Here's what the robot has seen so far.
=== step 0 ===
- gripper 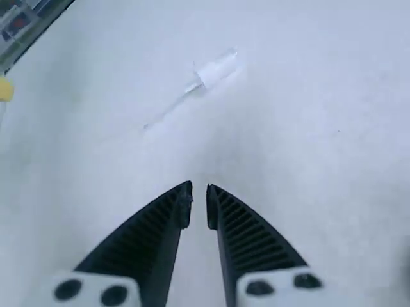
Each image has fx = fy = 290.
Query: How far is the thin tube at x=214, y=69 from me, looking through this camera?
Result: Maybe 29.1 cm.
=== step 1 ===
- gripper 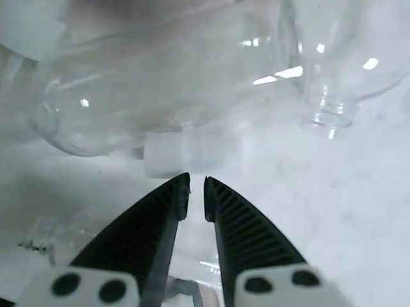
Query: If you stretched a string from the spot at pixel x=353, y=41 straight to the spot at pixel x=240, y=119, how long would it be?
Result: Roughly 5.9 cm.
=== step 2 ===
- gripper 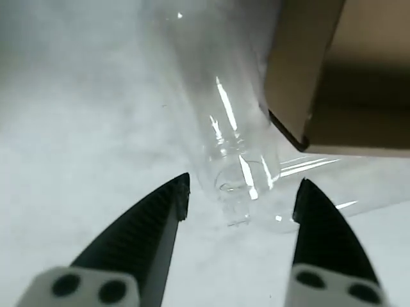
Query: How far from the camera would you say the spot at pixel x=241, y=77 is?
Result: Roughly 15.3 cm from the viewpoint.
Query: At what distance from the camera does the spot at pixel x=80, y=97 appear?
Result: It's about 14.6 cm away.
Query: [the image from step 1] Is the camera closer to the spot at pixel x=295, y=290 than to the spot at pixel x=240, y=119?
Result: yes
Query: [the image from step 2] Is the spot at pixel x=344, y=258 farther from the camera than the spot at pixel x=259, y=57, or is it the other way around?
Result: the spot at pixel x=259, y=57
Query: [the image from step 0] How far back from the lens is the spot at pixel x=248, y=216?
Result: Somewhere near 11.4 cm.
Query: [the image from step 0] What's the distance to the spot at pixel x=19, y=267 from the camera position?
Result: Depth: 26.1 cm.
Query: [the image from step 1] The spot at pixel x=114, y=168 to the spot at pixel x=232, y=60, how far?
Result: Roughly 8.2 cm in a straight line.
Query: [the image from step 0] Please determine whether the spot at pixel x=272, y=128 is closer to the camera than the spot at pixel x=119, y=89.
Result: yes
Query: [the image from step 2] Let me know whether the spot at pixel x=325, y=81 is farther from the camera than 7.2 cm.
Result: yes
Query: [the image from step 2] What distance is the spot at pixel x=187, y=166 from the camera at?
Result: 17.1 cm or so.
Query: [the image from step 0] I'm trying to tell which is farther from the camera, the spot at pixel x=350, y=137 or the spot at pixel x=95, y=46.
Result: The spot at pixel x=95, y=46 is further away.
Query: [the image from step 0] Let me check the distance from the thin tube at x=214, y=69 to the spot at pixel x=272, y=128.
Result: Just about 9.6 cm.
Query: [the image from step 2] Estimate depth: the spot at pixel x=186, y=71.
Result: 14.8 cm or so.
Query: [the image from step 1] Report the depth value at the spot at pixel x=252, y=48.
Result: 12.9 cm.
